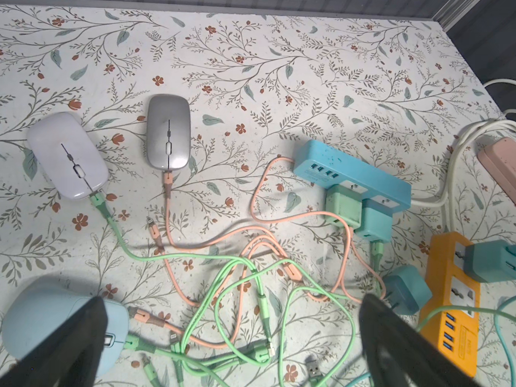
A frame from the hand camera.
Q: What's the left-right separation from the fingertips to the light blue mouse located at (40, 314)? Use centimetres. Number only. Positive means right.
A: -16.4
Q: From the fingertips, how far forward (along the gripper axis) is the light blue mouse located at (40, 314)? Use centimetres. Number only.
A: 7.9
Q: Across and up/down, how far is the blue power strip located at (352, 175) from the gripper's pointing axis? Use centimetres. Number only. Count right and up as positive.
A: [15.7, -7.7]
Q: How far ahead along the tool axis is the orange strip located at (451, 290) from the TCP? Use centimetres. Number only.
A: 15.6
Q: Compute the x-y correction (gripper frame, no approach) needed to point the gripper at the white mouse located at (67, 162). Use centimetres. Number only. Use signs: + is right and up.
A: [-18.3, -4.2]
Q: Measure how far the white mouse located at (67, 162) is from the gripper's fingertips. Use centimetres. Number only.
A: 27.0
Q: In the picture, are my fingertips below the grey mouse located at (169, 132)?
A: yes
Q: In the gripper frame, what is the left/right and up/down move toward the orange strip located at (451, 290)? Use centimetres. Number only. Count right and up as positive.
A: [27.5, -19.1]
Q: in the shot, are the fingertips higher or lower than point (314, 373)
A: higher
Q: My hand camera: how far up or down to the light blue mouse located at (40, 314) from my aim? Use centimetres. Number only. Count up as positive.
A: -12.0
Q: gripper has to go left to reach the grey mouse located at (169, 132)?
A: yes
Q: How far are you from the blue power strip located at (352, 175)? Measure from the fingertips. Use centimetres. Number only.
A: 28.6
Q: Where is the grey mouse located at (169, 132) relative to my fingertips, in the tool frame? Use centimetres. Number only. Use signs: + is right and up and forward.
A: [-7.9, -2.8, 24.7]
